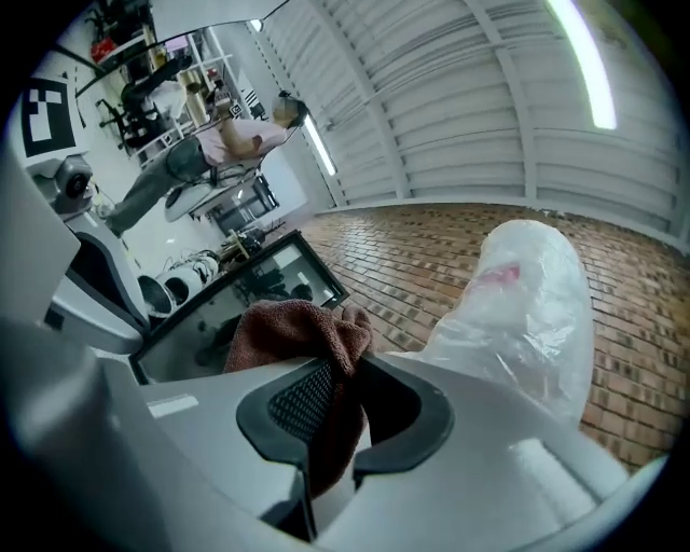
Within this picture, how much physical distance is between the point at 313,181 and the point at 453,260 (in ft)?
11.21

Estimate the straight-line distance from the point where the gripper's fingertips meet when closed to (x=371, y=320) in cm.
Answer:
60.3

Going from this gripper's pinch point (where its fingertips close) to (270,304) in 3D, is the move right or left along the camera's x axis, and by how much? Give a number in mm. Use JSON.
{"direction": "left", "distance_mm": 47}

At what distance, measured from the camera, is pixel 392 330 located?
600 millimetres

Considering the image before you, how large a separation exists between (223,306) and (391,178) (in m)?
2.47

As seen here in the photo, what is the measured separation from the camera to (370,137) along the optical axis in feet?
6.29

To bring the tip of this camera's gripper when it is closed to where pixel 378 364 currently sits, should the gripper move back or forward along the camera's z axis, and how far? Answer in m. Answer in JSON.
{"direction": "back", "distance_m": 0.024}

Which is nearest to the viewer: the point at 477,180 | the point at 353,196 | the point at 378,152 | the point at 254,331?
the point at 254,331

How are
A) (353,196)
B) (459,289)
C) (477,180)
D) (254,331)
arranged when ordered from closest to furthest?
(254,331) → (459,289) → (477,180) → (353,196)

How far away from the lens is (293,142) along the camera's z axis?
280.8cm

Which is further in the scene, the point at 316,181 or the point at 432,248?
the point at 316,181

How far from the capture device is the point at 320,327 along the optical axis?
0.10 metres

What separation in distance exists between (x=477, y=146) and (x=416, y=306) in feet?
5.91

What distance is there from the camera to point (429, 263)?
2.694ft

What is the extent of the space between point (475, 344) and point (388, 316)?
53.3 centimetres

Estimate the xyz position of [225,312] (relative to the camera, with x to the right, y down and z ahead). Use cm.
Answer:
(-47.6, 15.7, 53.5)

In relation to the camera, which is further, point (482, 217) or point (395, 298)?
point (482, 217)

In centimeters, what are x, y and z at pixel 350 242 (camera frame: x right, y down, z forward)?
(2.2, -27.2, 146.9)

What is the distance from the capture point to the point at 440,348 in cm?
17.2

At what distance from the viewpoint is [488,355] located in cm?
12.2

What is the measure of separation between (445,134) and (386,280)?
180.1 cm

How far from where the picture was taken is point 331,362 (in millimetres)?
90

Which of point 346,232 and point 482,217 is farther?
point 346,232

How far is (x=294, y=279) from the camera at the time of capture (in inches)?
25.58

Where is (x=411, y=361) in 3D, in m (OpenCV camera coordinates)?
(0.037, 0.054, 0.086)

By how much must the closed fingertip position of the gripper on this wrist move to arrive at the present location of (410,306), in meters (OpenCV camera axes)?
(0.268, 0.096, 0.550)

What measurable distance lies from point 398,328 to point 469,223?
36.89 inches
